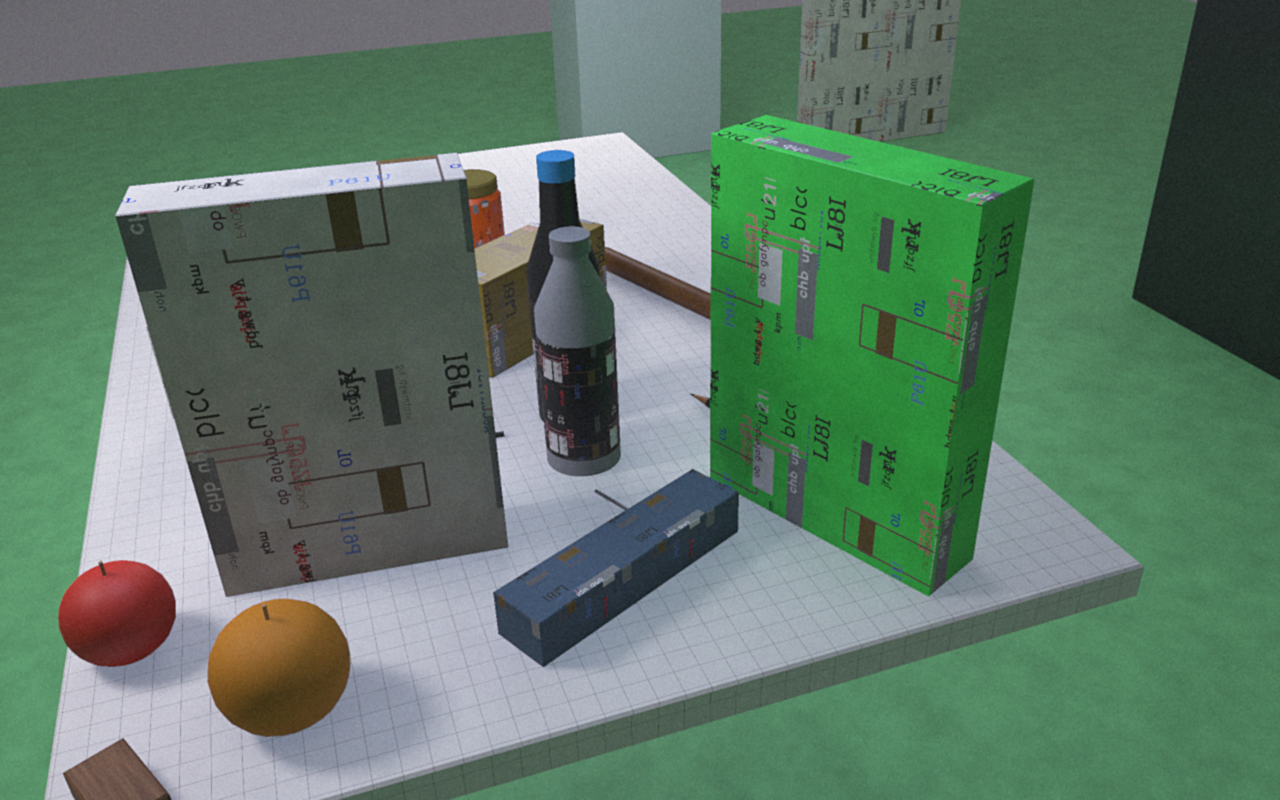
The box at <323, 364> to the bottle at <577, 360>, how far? about 200 mm
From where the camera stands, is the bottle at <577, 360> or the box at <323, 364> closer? the box
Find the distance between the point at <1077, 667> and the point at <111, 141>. about 3670 mm
